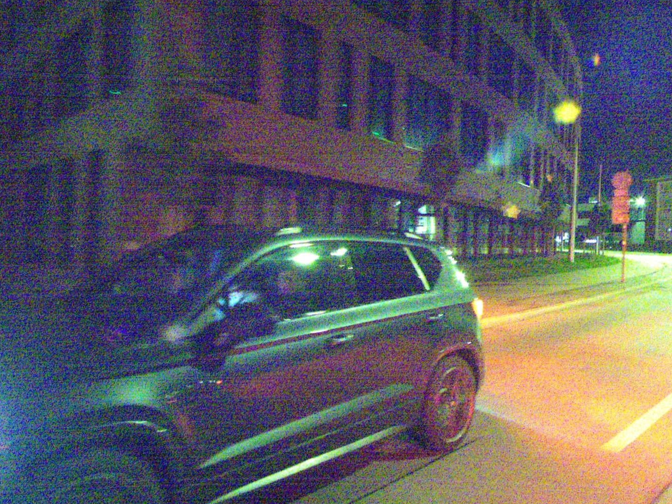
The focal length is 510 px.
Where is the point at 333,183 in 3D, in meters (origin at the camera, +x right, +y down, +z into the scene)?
(-0.13, -2.55, 19.71)

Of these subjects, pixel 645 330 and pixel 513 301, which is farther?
pixel 513 301

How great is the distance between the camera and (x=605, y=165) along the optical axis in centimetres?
5864

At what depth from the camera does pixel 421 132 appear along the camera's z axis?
21650 mm

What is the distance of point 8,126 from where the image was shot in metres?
22.8

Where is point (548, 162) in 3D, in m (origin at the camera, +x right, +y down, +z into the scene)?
(14.30, -5.87, 35.41)

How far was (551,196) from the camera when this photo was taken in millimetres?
27431

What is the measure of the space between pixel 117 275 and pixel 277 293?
3.86 feet

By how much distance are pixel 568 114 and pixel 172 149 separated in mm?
37809

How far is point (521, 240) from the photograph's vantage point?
37.7m

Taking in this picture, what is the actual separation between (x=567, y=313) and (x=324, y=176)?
10482 millimetres

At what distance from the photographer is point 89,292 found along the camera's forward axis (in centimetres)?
342

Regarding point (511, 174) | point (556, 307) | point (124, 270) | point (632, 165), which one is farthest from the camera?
point (511, 174)

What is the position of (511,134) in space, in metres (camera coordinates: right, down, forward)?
(9.60, -6.20, 28.59)

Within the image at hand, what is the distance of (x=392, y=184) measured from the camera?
21.9 metres

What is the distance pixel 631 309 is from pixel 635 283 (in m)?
6.51

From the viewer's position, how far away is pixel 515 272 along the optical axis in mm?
20215

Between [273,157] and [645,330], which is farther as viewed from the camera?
[273,157]

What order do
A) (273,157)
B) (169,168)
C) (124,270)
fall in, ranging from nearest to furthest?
(124,270), (169,168), (273,157)

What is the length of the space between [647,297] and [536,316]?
6290 millimetres

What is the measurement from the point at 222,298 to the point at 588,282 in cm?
1579

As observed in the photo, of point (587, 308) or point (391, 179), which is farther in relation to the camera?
point (391, 179)

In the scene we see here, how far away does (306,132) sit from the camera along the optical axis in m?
15.9
